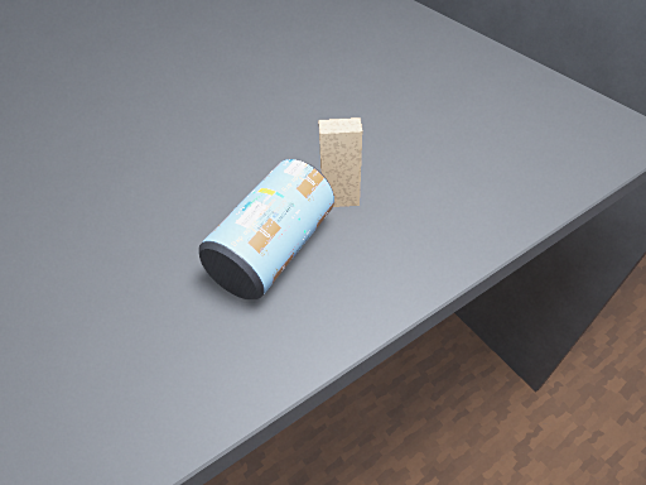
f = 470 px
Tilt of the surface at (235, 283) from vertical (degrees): 0
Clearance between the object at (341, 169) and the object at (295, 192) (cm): 0.9
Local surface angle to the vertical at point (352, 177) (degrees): 0
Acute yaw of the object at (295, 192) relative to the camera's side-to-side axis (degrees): 59
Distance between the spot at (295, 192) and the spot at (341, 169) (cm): 6.0
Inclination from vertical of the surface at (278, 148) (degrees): 90
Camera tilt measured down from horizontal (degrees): 50
